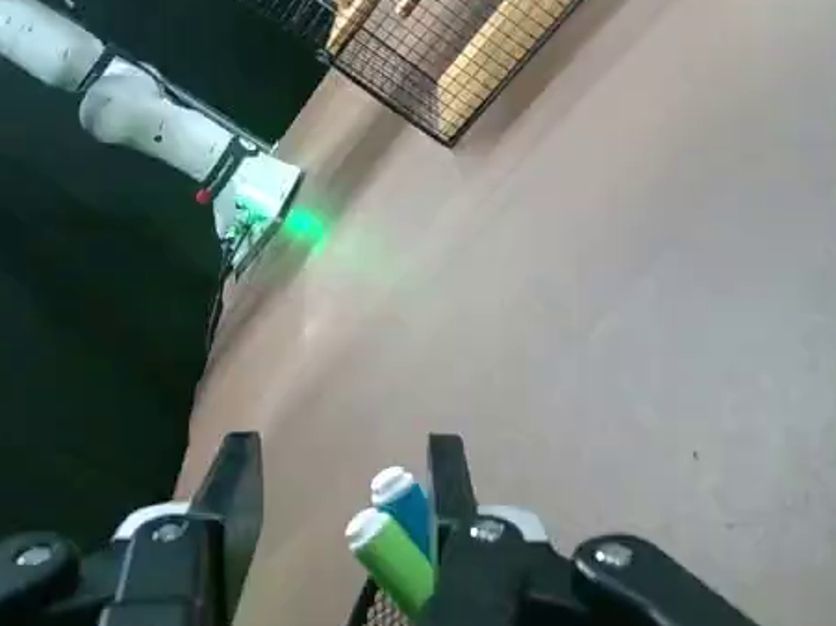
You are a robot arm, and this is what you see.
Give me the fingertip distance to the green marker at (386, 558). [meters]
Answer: About 0.021 meters straight-line.
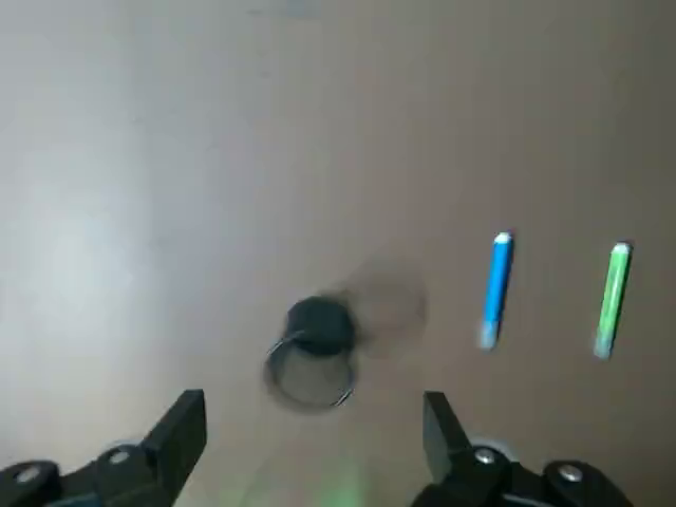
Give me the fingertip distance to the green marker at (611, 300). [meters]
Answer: About 0.406 meters straight-line.
